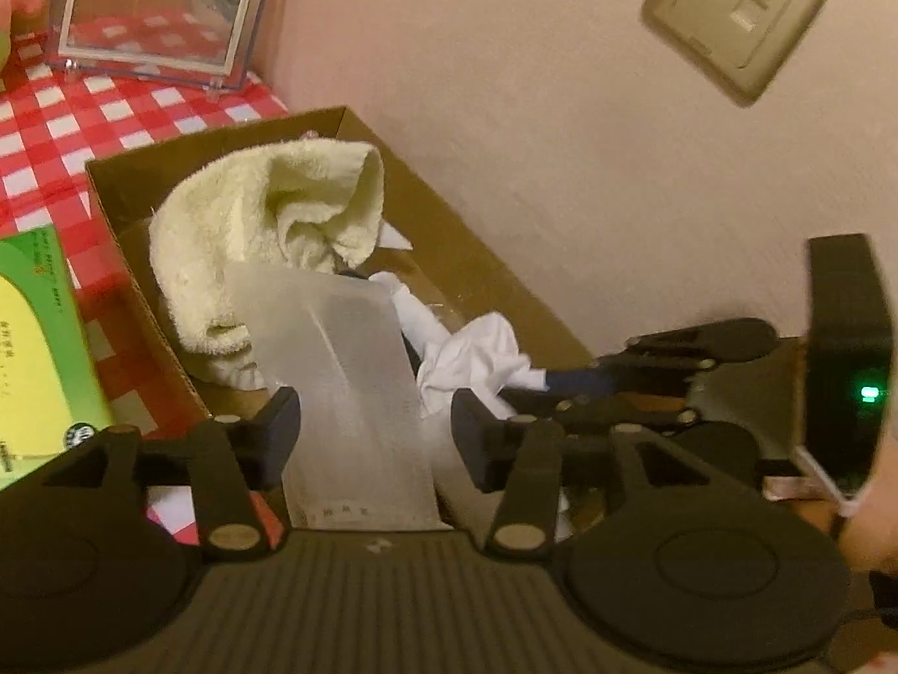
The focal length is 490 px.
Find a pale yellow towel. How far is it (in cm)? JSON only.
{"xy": [274, 199], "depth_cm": 27.3}
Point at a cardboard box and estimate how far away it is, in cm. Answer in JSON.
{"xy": [117, 192], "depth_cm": 28.3}
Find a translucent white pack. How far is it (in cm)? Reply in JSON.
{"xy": [344, 362], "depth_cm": 22.8}
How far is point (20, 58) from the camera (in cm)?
38.4
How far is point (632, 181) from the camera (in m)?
0.272
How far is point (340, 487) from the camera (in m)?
0.180
